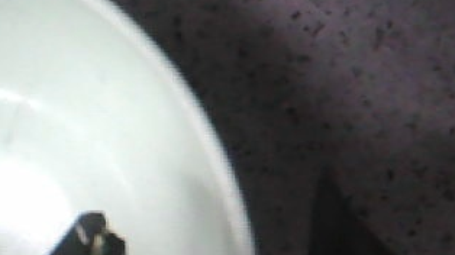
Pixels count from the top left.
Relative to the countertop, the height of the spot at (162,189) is 0.7 inches.
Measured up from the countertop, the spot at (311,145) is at 0.0 inches.
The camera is 6.4 inches above the countertop.
